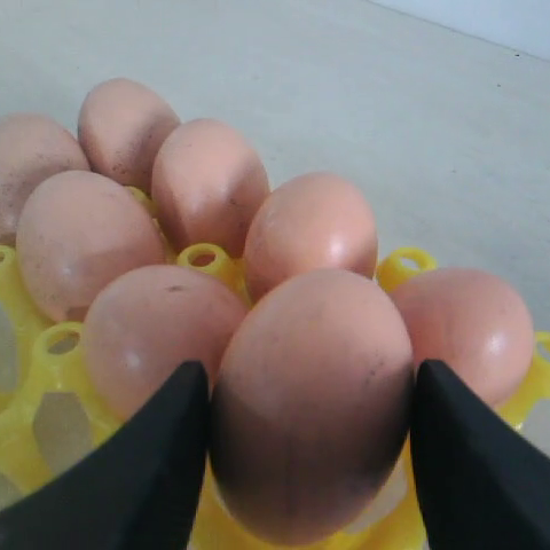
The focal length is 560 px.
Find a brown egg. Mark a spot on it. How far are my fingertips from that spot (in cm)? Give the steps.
Where the fingertips would meet: pixel (312, 400), depth ≈ 12.0 cm
Brown egg: pixel (315, 383), depth ≈ 9.8 cm
Ahead = object depth - fingertip depth = 9.8 - 12.0 = -2.2 cm
Right of the fingertips ≈ 0.1 cm
Down from the fingertips ≈ -0.9 cm
Distance = √(ahead² + right² + down²) = √((-2.2)² + 0.1² + (-0.9)²) = 2.4 cm
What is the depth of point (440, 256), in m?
0.249
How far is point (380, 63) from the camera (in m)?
0.396
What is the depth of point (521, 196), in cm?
27.9
